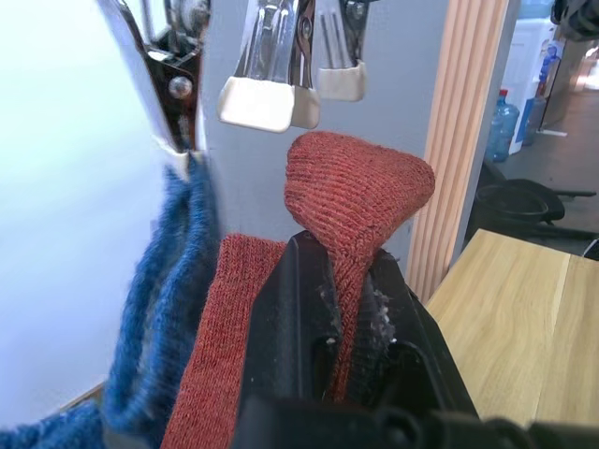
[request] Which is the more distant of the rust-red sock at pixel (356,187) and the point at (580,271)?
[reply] The point at (580,271) sits farther back.
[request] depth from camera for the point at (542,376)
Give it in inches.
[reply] About 11.3 in.
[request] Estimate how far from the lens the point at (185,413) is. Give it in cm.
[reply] The depth is 8.2 cm.
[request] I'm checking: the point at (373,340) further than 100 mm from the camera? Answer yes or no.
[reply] no
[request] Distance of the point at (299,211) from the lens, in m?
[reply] Its depth is about 0.087 m.
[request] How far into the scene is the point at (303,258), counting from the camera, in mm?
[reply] Around 74 mm.
